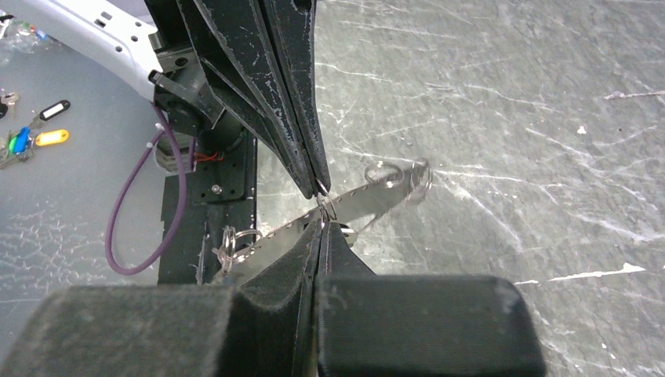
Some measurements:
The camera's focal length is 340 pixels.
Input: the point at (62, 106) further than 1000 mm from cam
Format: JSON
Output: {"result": false}
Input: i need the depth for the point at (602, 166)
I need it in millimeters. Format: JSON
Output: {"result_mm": 418}
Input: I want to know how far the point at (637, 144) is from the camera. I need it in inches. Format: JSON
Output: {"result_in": 17}
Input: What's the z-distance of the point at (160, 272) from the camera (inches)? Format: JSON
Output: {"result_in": 16}
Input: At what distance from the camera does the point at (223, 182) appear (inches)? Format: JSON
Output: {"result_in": 18}
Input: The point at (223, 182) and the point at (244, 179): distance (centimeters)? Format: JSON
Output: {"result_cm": 3}
